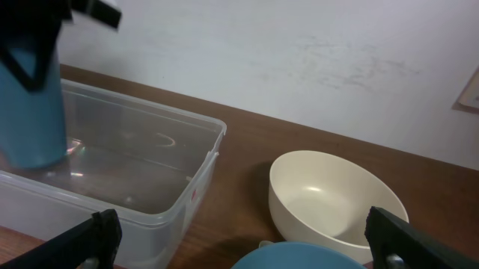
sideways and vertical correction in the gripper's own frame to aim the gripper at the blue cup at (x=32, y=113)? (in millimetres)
left 244 / down 25
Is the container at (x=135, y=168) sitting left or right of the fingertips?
left
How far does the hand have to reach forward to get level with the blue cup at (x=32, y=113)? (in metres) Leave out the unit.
0.196
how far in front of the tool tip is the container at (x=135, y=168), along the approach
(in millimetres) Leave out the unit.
240
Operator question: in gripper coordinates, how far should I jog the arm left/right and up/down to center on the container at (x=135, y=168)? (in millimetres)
left 156 / down 130
